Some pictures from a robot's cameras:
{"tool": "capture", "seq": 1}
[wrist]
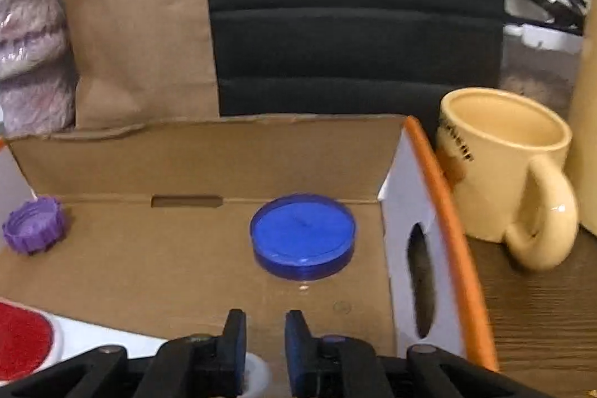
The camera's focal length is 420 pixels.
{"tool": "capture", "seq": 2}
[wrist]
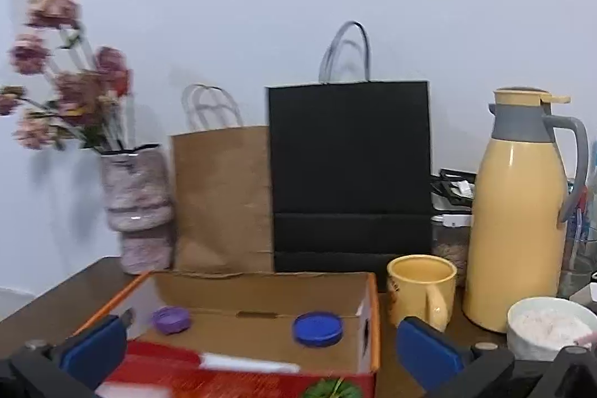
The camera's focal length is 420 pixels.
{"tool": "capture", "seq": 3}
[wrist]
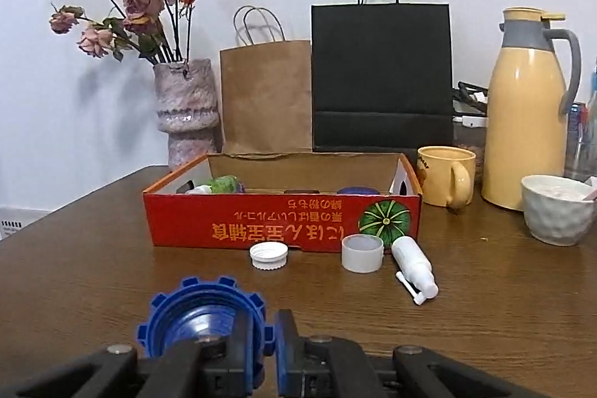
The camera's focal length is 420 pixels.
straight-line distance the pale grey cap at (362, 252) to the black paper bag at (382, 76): 401 mm
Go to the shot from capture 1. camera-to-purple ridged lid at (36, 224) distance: 281 mm
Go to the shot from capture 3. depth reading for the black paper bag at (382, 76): 672 mm
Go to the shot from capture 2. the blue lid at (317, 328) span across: 67 mm
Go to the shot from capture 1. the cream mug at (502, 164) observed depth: 217 mm
